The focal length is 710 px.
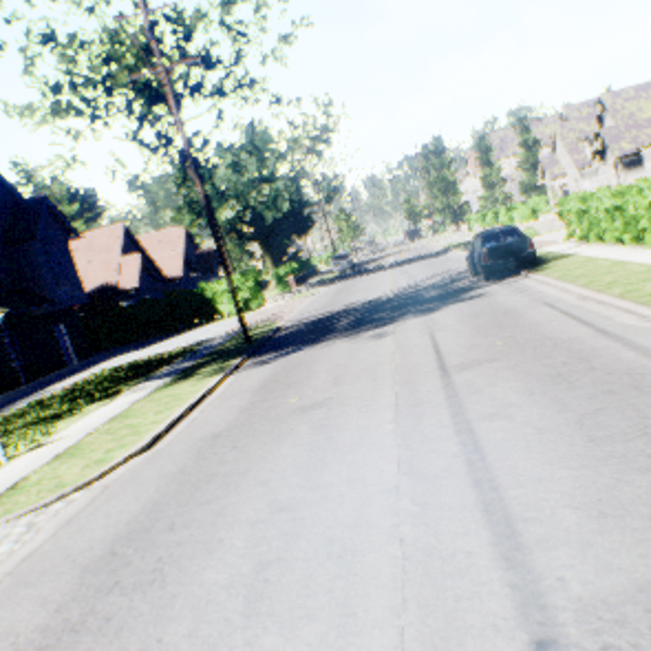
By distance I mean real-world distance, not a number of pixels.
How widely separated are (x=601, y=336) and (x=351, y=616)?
7.70 meters

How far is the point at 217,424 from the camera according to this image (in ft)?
42.3

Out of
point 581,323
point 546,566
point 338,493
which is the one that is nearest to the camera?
point 546,566

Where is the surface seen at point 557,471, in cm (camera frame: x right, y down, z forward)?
(213, 133, 615)

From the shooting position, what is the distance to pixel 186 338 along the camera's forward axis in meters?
36.1

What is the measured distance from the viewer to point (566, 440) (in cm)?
684

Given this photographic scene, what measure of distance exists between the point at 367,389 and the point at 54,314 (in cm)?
3167

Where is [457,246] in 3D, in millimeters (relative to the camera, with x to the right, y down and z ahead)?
(10164, -5847, 52221)

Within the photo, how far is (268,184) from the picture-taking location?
214 ft

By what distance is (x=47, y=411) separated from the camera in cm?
2153

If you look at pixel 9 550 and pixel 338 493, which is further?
pixel 9 550

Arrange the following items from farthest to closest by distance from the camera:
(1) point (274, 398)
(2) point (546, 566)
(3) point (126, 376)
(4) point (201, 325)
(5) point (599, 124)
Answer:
(5) point (599, 124), (4) point (201, 325), (3) point (126, 376), (1) point (274, 398), (2) point (546, 566)

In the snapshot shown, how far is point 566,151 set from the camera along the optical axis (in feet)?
201

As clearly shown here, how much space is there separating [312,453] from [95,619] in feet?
11.8

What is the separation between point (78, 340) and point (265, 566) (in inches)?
1494

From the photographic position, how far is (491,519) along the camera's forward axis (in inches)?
221

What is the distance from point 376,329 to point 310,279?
47.9 m

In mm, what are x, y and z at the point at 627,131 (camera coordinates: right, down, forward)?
(20424, -12955, 45849)

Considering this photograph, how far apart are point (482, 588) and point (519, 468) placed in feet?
6.72

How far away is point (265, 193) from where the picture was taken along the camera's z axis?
206 ft

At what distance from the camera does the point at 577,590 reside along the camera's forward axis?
424 cm

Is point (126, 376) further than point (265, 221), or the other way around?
point (265, 221)
